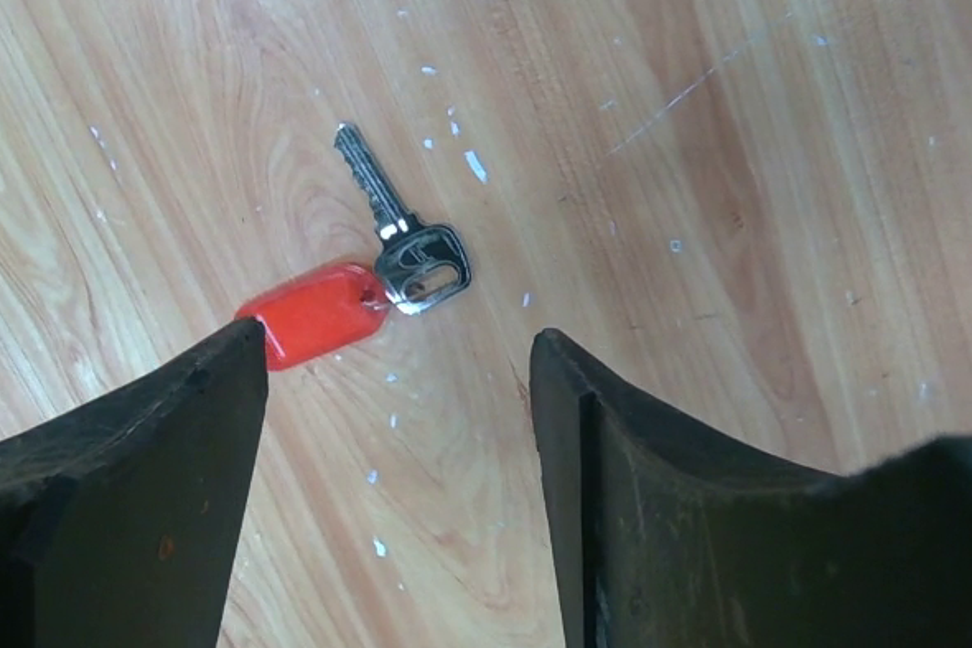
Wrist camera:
axial distance tip to the red-headed key = 2.9 centimetres
hand lateral shift for the red-headed key = left: 2.2 centimetres
